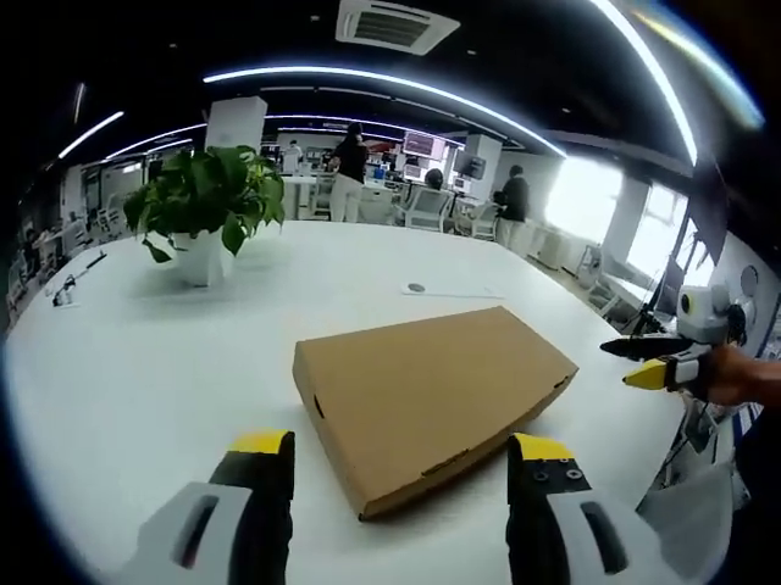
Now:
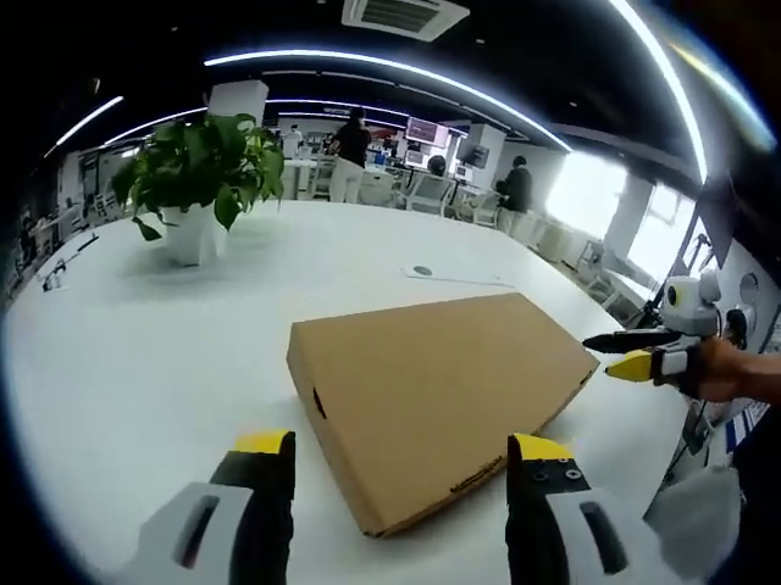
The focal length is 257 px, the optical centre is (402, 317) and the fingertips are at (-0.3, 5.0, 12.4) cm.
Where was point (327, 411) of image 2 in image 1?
[325, 413]
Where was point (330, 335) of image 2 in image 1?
[332, 352]
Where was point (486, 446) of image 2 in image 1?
[463, 437]
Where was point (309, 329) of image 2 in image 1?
[312, 347]
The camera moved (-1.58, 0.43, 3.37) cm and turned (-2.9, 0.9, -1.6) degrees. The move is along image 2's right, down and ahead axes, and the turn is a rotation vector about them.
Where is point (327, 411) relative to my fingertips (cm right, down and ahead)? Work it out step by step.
In image 1: (325, 413)
Lens distortion: too large to triangulate
Depth: about 13.8 cm
Right of the camera: about -4.3 cm
Down from the camera: about 5.4 cm
From the fingertips = (right, down, depth) - fingertips = (-4.3, 5.4, 13.8) - (-0.3, 5.0, 12.4) = (-4.0, 0.4, 1.4) cm
Between the fingers? maybe
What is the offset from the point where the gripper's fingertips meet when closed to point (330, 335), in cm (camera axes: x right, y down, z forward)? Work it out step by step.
In image 1: (332, 352)
Lens distortion: small
Without the rotation = (332, 352) rotated by (2.9, -0.9, 1.6) degrees = (327, 337)
Disparity in x = 327 - 330 = -3 px, too small to triangulate
Depth: about 18.7 cm
Right of the camera: about -5.4 cm
Down from the camera: about 1.4 cm
From the fingertips = (right, down, depth) - fingertips = (-5.4, 1.4, 18.7) - (-0.3, 5.0, 12.4) = (-5.1, -3.6, 6.3) cm
Between the fingers? no
